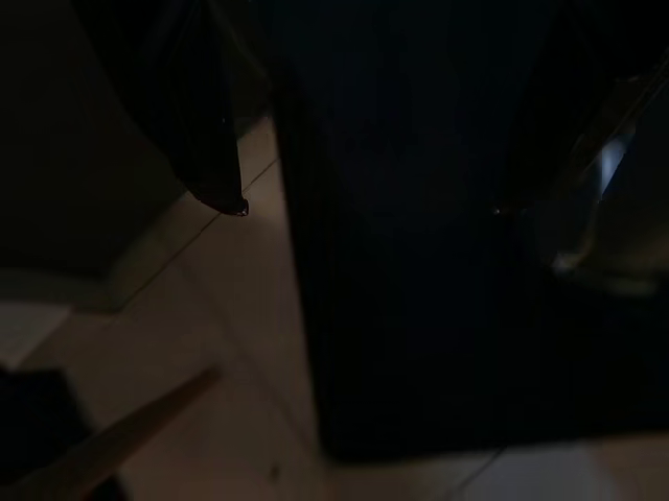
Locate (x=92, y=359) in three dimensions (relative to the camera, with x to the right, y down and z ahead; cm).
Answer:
(-47.1, 19.8, 80.4)

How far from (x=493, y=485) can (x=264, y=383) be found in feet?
1.198

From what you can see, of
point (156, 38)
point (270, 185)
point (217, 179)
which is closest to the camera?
point (156, 38)

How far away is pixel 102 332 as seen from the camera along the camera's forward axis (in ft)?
2.627

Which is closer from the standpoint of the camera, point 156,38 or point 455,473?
point 156,38

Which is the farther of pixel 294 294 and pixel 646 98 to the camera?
pixel 294 294

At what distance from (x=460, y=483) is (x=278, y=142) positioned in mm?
622

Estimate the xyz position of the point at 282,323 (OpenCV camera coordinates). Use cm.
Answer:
(-8.5, 10.8, 68.8)

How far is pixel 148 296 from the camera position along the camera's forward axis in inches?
31.15

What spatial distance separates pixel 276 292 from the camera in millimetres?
703

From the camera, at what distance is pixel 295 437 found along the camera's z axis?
64.3cm

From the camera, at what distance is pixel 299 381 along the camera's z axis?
659 millimetres

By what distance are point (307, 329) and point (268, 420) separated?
15.7 centimetres

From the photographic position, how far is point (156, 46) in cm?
6.6

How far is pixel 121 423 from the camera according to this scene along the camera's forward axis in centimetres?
47.9

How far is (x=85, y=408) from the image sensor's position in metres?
0.793

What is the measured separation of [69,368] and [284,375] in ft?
1.559

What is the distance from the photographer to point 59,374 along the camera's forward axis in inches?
31.14

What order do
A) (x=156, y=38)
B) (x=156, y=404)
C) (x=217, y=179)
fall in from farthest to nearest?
(x=156, y=404) > (x=217, y=179) > (x=156, y=38)

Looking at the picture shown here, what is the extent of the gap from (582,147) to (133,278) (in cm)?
85.4

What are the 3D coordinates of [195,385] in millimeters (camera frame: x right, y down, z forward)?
(-210, 194, 628)

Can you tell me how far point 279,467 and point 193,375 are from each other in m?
0.218

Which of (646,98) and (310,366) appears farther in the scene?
(310,366)
